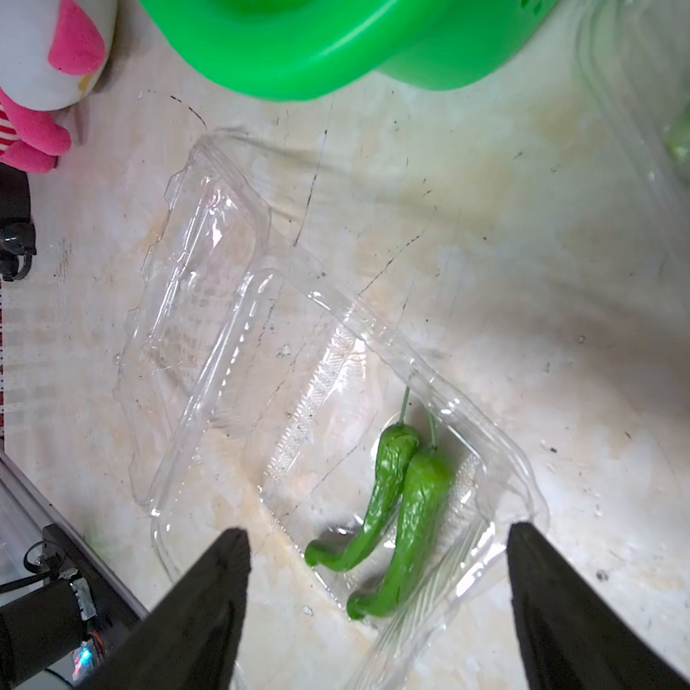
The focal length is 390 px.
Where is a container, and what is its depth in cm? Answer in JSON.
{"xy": [272, 49], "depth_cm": 8.7}
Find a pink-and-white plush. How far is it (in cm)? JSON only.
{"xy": [15, 58], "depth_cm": 25.6}
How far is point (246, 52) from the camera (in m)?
0.091
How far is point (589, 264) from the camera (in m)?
0.140
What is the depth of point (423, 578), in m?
0.184
